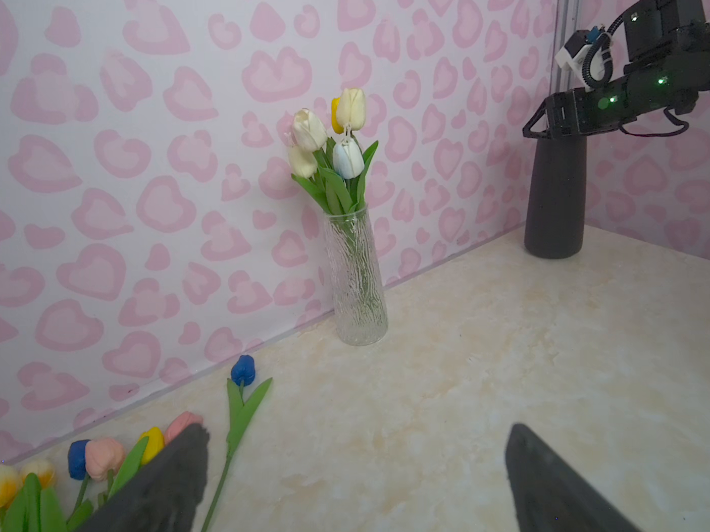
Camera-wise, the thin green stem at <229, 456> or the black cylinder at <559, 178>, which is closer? the thin green stem
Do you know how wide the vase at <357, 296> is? roughly 7.2 centimeters
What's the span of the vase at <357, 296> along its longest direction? roughly 19.5 centimeters
